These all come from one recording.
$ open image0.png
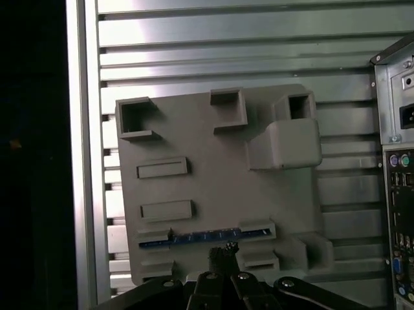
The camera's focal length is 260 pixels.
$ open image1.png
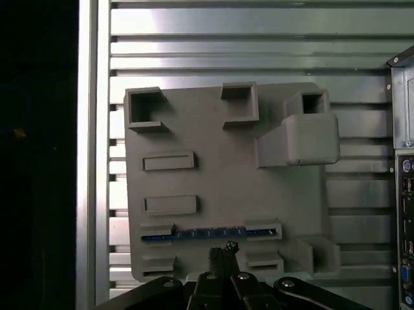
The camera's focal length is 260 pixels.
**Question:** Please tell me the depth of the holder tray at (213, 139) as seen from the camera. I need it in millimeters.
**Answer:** 279 millimeters

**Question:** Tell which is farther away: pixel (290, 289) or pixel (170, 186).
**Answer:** pixel (170, 186)

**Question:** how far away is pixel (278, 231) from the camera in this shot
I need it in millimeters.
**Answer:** 253 millimeters

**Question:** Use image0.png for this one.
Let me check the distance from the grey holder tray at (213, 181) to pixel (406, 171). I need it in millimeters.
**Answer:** 193 millimeters

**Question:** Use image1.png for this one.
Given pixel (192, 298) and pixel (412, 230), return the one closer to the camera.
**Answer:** pixel (192, 298)

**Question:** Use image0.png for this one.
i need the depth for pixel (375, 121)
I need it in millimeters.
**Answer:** 293 millimeters

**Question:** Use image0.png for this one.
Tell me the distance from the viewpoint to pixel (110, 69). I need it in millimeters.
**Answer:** 296 millimeters

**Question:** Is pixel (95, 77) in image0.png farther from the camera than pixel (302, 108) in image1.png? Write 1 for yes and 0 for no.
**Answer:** 1

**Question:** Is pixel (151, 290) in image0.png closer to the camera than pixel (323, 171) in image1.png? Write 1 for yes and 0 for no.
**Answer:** 1

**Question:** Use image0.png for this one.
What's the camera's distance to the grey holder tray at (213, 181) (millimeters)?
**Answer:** 284 millimeters

